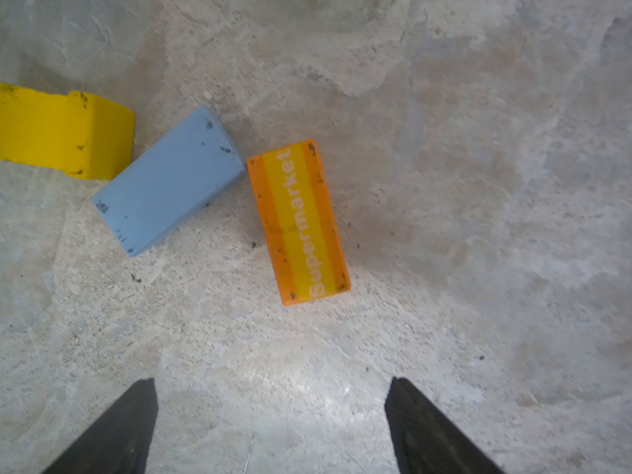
**Question:** Which horizontal direction in the camera image points from the orange block at <299, 221> toward the yellow arch: left or right?
**Answer:** left

**Question:** Putting the yellow arch and the blue block at <168, 180> in a lunchbox without changing their sideways order in the image, on which side does the blue block at <168, 180> end up: right or left?
**Answer:** right

**Question:** Which way would a fan aimed from the orange block at <299, 221> at the blue block at <168, 180> push the air, left or right as seen by the camera?
**Answer:** left

**Question:** If a waterline drawn on the image rose steadily from its bottom edge, which of the yellow arch or the orange block at <299, 221> would it reach first?
**Answer:** the orange block

**Question:** Suppose the wrist-camera picture is spun 180 degrees. Of the orange block at <299, 221> or the yellow arch, which ends up closer to the image's top?
**Answer:** the orange block

